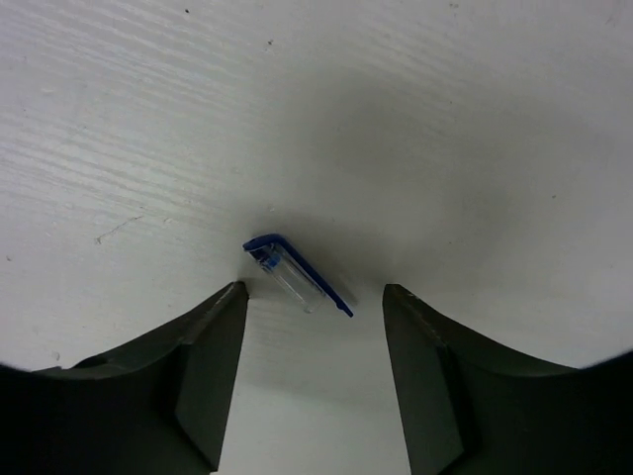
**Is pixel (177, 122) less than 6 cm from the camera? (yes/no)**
no

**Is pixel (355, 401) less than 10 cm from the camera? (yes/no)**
no

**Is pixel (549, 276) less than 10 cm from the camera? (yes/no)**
no

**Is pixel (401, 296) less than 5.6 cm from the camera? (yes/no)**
no

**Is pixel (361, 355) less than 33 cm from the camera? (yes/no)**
yes

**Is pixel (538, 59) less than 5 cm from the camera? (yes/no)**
no

